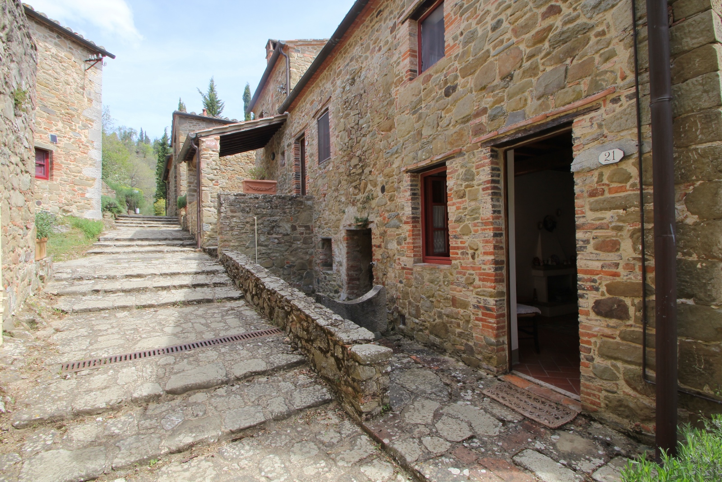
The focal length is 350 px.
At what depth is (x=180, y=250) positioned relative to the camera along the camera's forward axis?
9461 millimetres

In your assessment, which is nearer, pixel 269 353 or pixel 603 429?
pixel 603 429

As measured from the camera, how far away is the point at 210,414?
283 centimetres

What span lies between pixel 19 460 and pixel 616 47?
5174 millimetres

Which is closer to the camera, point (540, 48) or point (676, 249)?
point (676, 249)

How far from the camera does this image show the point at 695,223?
2418mm

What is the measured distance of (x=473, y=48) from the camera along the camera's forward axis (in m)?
4.10

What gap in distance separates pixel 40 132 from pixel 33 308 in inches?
349

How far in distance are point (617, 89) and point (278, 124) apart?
999cm

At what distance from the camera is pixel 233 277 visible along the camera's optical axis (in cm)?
702

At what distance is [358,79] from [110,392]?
6110 millimetres

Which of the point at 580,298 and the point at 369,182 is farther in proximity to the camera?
the point at 369,182

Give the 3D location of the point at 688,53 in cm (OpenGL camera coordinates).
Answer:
(230, 132, -245)

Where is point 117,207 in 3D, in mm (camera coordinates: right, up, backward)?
(-9642, 1323, -13766)

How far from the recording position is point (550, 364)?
418 cm

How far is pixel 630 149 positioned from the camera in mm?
2705

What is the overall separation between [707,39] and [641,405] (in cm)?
265

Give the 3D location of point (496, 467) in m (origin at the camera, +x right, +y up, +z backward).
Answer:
(0.94, -1.57, -2.41)

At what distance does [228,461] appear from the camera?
238 cm

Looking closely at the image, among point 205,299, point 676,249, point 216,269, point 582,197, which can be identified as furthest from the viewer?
point 216,269

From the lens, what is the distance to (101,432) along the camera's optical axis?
254 cm

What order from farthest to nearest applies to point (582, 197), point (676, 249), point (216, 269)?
point (216, 269)
point (582, 197)
point (676, 249)

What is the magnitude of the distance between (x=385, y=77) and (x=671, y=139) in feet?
14.4
